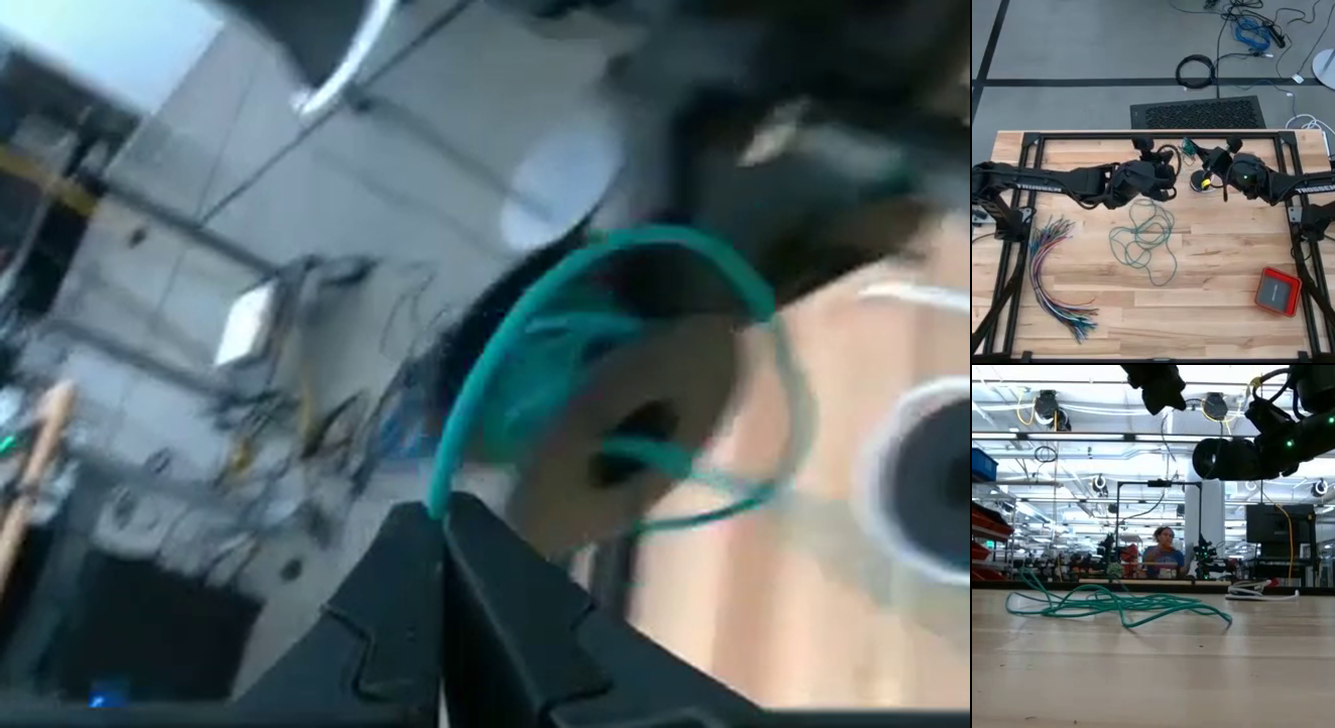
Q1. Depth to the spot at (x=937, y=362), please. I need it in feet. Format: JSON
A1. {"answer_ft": 1.3}

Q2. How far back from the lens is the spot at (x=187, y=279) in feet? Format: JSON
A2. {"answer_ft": 10.2}

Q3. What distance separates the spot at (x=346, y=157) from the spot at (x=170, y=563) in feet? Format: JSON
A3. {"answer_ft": 5.7}

